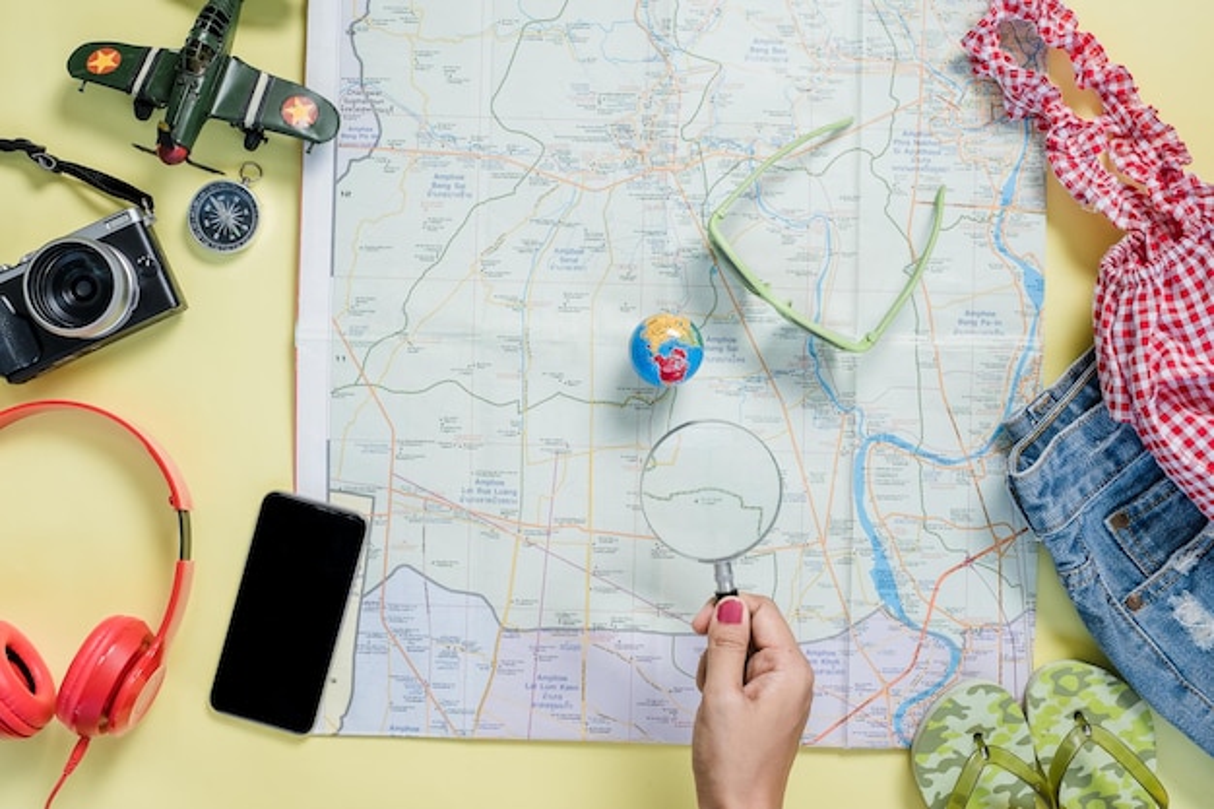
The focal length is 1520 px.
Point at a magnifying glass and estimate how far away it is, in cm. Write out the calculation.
Pixel: (710, 493)
Edge pixels: (699, 421), (728, 594)
Span in the image = sqrt((728 - 699)^2 + (594 - 421)^2) = 175 px
True span: about 10.7 cm
Depth = focal length * true span / span in the image = 1520 * 10.7 / 175 = 92.9 cm
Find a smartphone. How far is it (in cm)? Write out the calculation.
Pixel: (287, 612)
Edge pixels: (258, 720), (317, 503)
Span in the image = sqrt((317 - 258)^2 + (720 - 503)^2) = 225 px
True span: about 14.2 cm
Depth = focal length * true span / span in the image = 1520 * 14.2 / 225 = 95.9 cm
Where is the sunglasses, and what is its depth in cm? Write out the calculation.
Pixel: (784, 301)
Edge pixels: (730, 194), (894, 317)
Span in the image = sqrt((894 - 730)^2 + (317 - 194)^2) = 205 px
True span: about 12.8 cm
Depth = focal length * true span / span in the image = 1520 * 12.8 / 205 = 94.9 cm
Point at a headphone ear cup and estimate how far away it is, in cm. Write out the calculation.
Pixel: (111, 678)
Edge pixels: (78, 732), (144, 623)
Span in the image = sqrt((144 - 78)^2 + (732 - 623)^2) = 127 px
True span: about 7.7 cm
Depth = focal length * true span / span in the image = 1520 * 7.7 / 127 = 92.2 cm
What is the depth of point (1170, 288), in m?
0.943
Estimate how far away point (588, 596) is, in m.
0.963
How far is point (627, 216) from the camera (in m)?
0.967
